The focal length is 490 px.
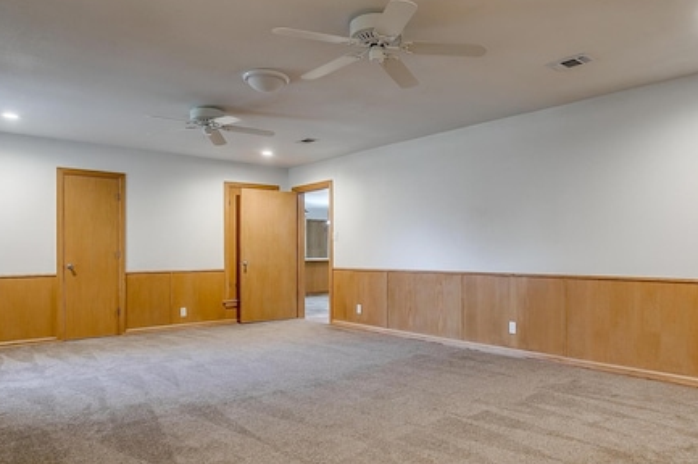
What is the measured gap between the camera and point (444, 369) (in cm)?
435

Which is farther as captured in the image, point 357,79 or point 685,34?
point 357,79

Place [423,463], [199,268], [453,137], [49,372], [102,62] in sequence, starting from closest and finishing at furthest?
[423,463]
[102,62]
[49,372]
[453,137]
[199,268]

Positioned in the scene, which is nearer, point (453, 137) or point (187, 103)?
point (187, 103)

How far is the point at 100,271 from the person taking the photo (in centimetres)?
663

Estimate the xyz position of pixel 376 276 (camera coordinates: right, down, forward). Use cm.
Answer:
(40, 62, 674)

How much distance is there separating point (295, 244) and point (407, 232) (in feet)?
8.11

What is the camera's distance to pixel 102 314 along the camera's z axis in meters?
6.61

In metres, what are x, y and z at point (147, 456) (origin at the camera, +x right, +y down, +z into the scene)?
(-1.06, 1.20, 2.65)

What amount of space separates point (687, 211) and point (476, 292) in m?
2.26

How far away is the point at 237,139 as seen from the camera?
6260mm

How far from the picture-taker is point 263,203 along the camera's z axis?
25.8 ft

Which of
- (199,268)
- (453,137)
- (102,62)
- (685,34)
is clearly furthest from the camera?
(199,268)

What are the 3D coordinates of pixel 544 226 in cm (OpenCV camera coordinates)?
(198, -5, 477)

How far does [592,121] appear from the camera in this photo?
14.5ft

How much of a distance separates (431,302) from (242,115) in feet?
9.99

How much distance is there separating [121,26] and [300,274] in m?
5.38

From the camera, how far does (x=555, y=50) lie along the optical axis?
3401 millimetres

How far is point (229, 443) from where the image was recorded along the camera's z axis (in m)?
2.78

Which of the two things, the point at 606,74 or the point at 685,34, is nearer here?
the point at 685,34

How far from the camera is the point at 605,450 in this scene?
8.10ft

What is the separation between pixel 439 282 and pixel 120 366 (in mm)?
3507

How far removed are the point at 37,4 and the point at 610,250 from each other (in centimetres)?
455
